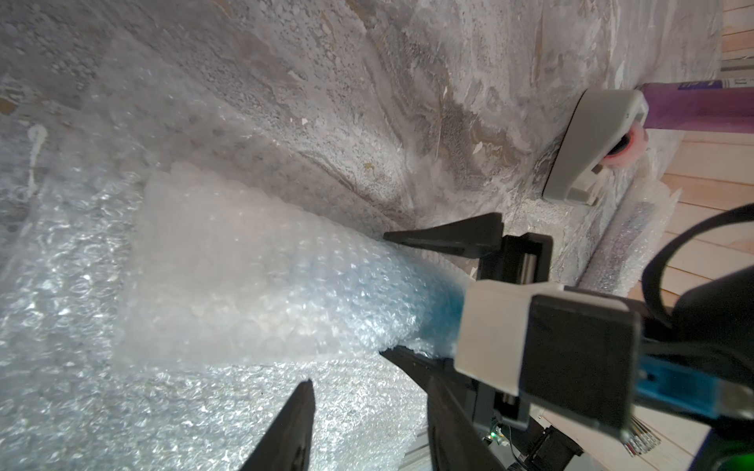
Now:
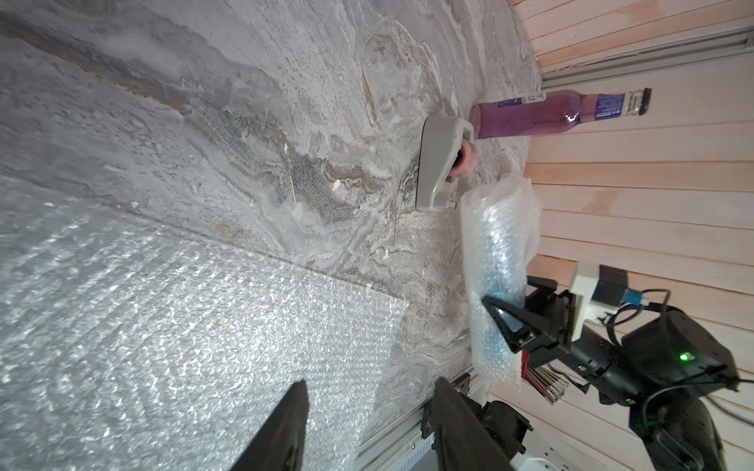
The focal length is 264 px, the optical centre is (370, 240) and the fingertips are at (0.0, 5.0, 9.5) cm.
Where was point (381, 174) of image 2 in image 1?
[522, 147]
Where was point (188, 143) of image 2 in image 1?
[362, 64]
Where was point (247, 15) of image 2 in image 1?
out of view
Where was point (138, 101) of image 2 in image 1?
[332, 2]
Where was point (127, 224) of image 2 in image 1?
[291, 143]
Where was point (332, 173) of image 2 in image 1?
[478, 133]
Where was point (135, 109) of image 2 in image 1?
[327, 11]
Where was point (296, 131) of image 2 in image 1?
[460, 73]
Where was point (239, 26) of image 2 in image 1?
out of view
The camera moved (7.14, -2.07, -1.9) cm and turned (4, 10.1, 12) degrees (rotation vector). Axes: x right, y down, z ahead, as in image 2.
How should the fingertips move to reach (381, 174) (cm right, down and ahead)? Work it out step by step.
Match in image 1: (522, 147)
Lens distortion: small
Without the rotation = (522, 147) rotated by (-4, -10.1, -12) degrees = (445, 151)
Disparity in x = 445 - 381 = 64 px
Pixels from centre = 445 - 370 = 75 px
Depth = (focal length · move right - pixels from centre · move ahead) / disparity = (264 · 7.14 - 75 · (-1.9)) / 64 = (1884.96 - (-142.5)) / 64 = 2027.46 / 64 = 31.7 cm
Right of the camera ≈ 1.3 cm
Down from the camera ≈ -7.4 cm
From the fingertips = (right, down, depth) - fingertips = (1.3, -7.4, 31.7) - (0.0, 5.0, 9.5) = (1.3, -12.4, 22.2) cm
Between the fingers? no
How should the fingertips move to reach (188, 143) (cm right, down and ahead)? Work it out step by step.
Match in image 1: (362, 64)
Lens distortion: small
Without the rotation = (362, 64) rotated by (-4, -10.1, -12) degrees = (282, 94)
Disparity in x = 282 - 188 = 94 px
Pixels from centre = 282 - 370 = -88 px
Depth = (focal length · move right - pixels from centre · move ahead) / disparity = (264 · 7.14 - (-88) · (-1.9)) / 94 = (1884.96 - 167.2) / 94 = 1717.76 / 94 = 18.3 cm
Right of the camera ≈ -12.6 cm
Down from the camera ≈ -6.3 cm
From the fingertips = (right, down, depth) - fingertips = (-12.6, -6.3, 18.3) - (0.0, 5.0, 9.5) = (-12.6, -11.3, 8.8) cm
Between the fingers? no
